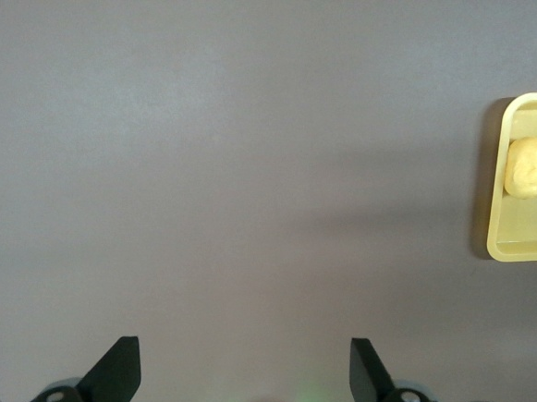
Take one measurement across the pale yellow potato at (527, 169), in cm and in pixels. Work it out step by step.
Actual span ≈ 9.2 cm
Endpoints: (524, 198), (531, 137)
Span in the image = sqrt((531 - 524)^2 + (198 - 137)^2) = 61 px
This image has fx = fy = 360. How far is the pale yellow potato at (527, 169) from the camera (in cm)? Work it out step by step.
Depth = focal length * actual span / span in the image = 360 * 9.2 / 61 = 54.3 cm
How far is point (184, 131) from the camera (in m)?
0.547
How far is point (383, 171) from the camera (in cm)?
56.2
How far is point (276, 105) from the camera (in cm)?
53.7
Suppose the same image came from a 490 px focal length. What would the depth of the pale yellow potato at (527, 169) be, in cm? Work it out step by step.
Depth = focal length * actual span / span in the image = 490 * 9.2 / 61 = 73.9 cm
